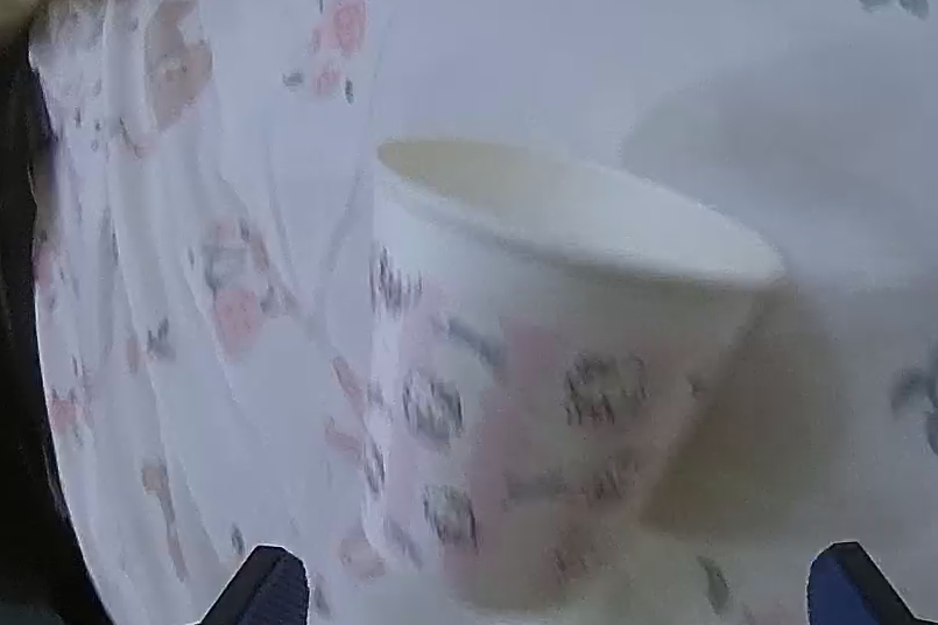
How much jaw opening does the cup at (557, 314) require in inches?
2.1 in
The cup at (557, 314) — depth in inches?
3.7 in
